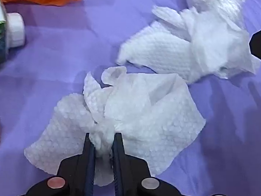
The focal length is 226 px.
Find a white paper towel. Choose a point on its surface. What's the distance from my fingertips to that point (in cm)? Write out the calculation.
Where the fingertips would meet: at (103, 139), depth ≈ 13.1 cm
White paper towel: at (150, 114), depth ≈ 13.7 cm
Ahead = object depth - fingertip depth = 13.7 - 13.1 = 0.6 cm
Right of the fingertips ≈ 2.9 cm
Down from the fingertips ≈ -1.4 cm
Total distance = √(ahead² + right² + down²) = √(0.6² + 2.9² + (-1.4)²) = 3.3 cm
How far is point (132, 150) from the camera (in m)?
0.13
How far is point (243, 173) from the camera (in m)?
0.15
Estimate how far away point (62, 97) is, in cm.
15.7
